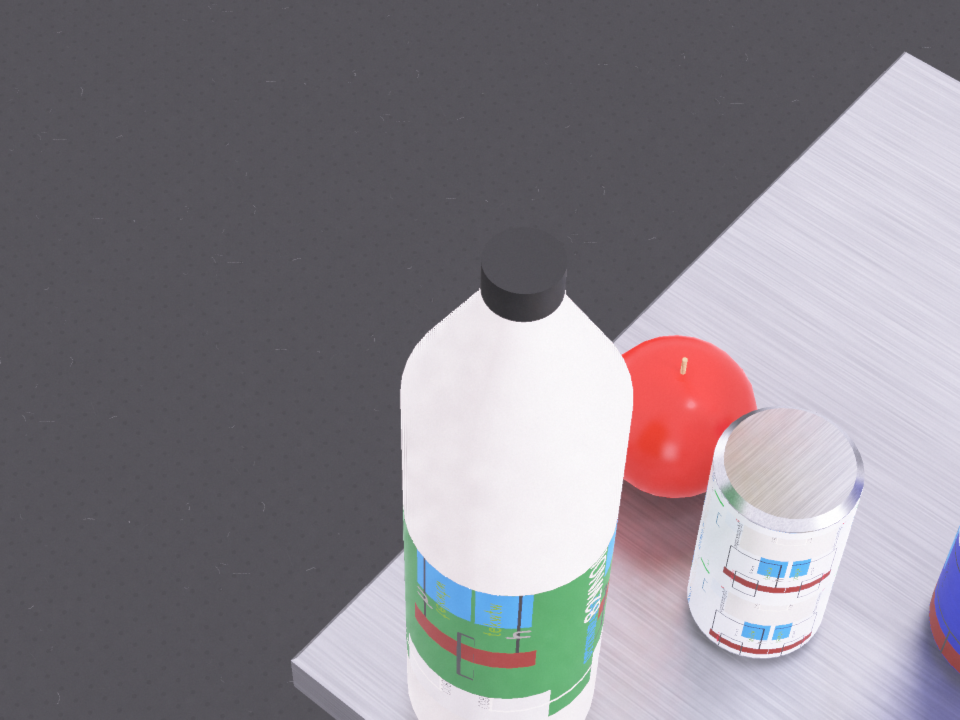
<question>how far apart the can at pixel (773,530) and the spot at pixel (724,546)</question>
<answer>approx 1.5 inches</answer>
<question>How far off is the can at pixel (773,530) from whoever took this picture?</question>
<answer>33.9 inches or so.</answer>
<question>How much farther off is the spot at pixel (724,546) than the bottle at pixel (511,493)?</question>
<answer>The gap is 6.2 inches.</answer>
<question>Camera distance of the spot at pixel (740,171)?</question>
<answer>About 91.5 inches.</answer>
<question>The spot at pixel (810,529): more than 20 inches from the lens or not?</question>
<answer>Yes.</answer>
